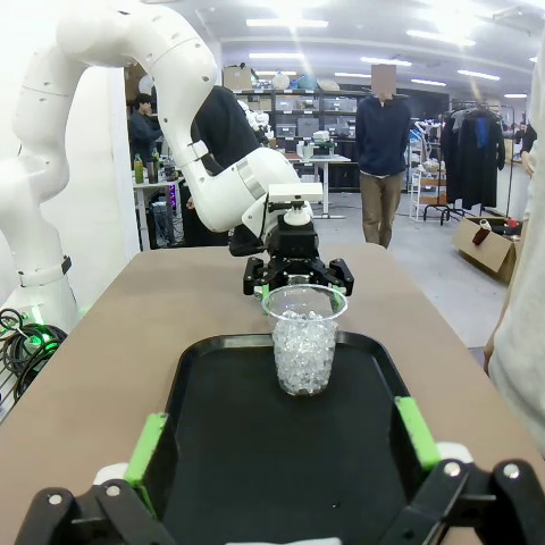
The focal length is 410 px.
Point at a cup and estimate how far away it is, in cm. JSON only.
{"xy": [304, 337], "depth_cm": 39.0}
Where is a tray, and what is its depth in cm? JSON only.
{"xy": [227, 430], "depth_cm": 39.1}
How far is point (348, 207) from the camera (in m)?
5.151
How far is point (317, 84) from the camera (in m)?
5.285
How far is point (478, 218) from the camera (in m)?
3.252
